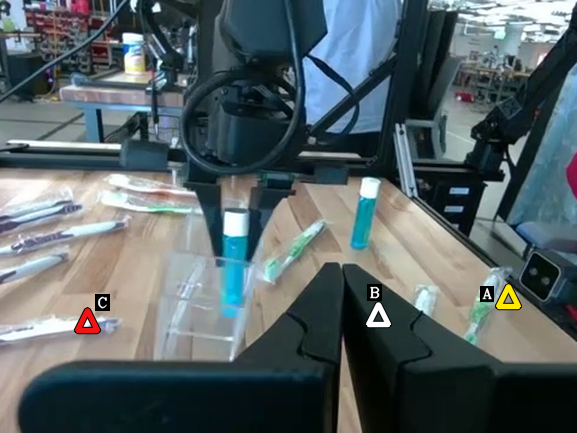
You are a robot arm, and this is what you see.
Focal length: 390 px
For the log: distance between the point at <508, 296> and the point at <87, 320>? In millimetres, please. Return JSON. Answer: {"estimate_mm": 482}
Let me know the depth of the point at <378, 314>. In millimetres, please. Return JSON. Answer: {"estimate_mm": 75}
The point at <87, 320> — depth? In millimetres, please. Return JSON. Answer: {"estimate_mm": 378}
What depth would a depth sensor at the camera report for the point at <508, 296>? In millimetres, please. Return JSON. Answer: {"estimate_mm": 479}
